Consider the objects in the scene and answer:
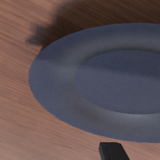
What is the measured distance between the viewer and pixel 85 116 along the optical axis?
224 mm

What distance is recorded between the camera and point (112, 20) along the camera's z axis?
0.469 feet

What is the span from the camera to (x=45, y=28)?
15.4cm

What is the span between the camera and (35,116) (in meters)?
0.267

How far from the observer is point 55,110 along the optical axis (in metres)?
0.216

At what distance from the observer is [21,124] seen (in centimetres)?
29.3

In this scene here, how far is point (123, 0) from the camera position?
0.429 ft

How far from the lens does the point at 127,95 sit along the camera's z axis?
19.9 cm
